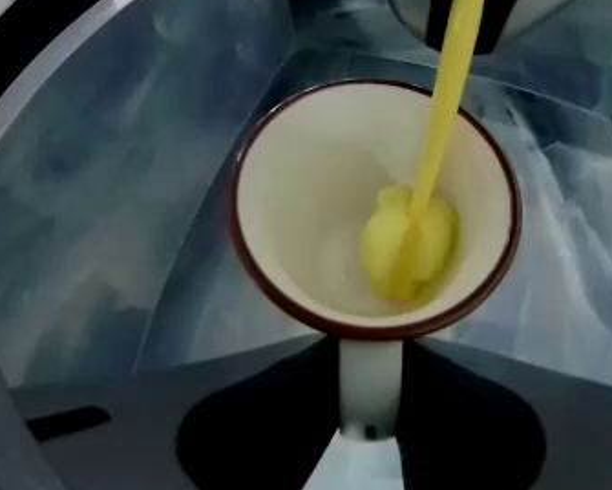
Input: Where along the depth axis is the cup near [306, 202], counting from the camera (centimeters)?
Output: The cup near [306, 202] sits about 10.7 centimeters away.
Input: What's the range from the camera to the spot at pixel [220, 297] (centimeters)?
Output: Roughly 16.4 centimeters from the viewpoint.
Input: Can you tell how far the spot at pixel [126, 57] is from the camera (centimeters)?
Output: The depth is 10.0 centimeters.
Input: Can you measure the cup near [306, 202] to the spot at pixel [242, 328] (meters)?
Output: Around 0.087 meters.
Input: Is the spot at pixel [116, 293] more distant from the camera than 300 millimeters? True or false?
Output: false
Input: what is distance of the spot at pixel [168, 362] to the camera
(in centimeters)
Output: Depth: 15.7 centimeters.
